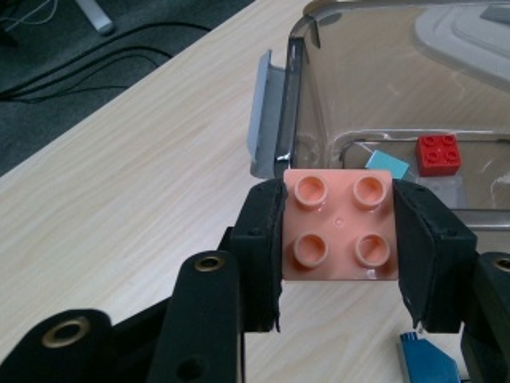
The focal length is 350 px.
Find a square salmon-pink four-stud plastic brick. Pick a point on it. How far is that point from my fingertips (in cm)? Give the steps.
Where the fingertips would meet: pixel (336, 214), depth ≈ 11.4 cm
Square salmon-pink four-stud plastic brick: pixel (338, 235), depth ≈ 10.5 cm
Ahead = object depth − fingertip depth = 10.5 − 11.4 = -0.9 cm
Right of the fingertips ≈ 0.0 cm
Down from the fingertips ≈ 0.6 cm
Distance = √(ahead² + right² + down²) = √((-0.9)² + 0.0² + 0.6²) = 1.1 cm
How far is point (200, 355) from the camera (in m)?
0.05
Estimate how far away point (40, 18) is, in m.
1.49
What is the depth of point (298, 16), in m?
0.43
